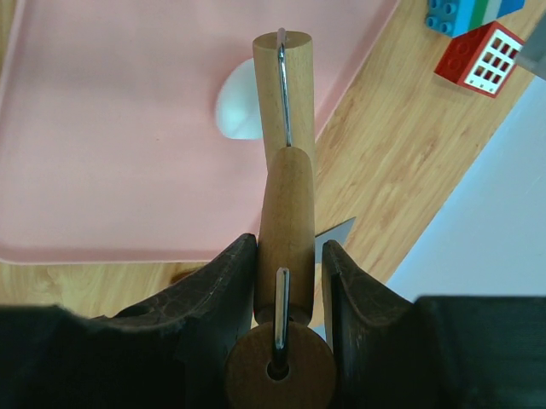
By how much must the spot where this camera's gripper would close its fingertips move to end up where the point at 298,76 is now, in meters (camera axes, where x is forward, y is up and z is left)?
(0.021, 0.077, -0.006)

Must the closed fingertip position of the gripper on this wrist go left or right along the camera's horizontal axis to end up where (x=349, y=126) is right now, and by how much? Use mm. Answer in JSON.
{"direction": "right", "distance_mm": 70}

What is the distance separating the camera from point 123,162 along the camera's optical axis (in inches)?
10.33

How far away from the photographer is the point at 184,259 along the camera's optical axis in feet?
1.177

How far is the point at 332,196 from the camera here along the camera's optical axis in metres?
0.419

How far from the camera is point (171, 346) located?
0.064 meters

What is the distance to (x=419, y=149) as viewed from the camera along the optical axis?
452 mm

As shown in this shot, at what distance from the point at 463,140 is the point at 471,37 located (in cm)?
19.2

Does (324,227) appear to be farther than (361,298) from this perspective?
Yes

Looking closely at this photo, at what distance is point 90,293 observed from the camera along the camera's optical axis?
0.325m

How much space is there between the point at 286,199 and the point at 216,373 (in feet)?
0.241

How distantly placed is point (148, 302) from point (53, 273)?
9.78 inches

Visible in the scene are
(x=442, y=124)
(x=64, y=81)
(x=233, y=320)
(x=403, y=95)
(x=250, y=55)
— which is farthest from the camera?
(x=442, y=124)

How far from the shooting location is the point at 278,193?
15.4cm

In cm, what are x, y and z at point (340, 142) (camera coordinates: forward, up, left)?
(36.8, 6.3, -7.0)

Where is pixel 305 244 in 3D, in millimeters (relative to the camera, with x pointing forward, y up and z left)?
(135, -15, -12)

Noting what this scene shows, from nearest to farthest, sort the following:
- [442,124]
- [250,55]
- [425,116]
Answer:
[250,55] < [425,116] < [442,124]

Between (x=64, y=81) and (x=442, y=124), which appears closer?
(x=64, y=81)

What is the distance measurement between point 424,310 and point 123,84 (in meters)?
0.236

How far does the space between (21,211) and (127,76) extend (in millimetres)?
113

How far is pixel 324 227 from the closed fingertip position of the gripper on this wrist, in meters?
0.308

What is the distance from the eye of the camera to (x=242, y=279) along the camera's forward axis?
0.123 m

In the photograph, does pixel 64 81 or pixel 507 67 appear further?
pixel 507 67

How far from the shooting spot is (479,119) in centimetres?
48.4

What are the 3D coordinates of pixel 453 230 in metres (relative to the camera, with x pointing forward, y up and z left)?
(0.607, -0.045, -0.312)

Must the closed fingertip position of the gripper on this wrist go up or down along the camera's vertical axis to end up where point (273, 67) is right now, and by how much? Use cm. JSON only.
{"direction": "up", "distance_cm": 8.0}

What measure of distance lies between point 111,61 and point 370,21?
0.200 meters
